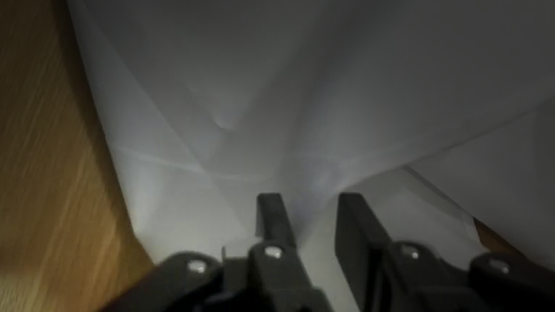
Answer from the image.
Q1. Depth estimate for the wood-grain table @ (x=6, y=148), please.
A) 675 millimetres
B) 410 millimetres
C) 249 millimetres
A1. C

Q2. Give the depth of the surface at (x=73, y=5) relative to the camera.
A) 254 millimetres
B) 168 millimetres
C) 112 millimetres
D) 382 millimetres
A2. A

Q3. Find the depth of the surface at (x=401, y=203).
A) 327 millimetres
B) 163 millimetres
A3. A

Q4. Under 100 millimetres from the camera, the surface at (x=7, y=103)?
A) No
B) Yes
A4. A

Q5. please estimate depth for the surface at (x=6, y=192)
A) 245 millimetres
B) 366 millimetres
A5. A

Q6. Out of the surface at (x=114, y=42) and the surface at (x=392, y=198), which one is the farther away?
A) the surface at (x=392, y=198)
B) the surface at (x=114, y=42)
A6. A

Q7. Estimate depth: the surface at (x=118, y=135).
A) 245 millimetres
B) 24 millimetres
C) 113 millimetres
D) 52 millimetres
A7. A

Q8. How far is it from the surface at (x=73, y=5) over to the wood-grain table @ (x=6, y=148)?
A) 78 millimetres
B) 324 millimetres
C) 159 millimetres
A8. A

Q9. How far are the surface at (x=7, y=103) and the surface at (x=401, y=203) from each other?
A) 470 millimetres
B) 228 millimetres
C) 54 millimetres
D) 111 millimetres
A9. B

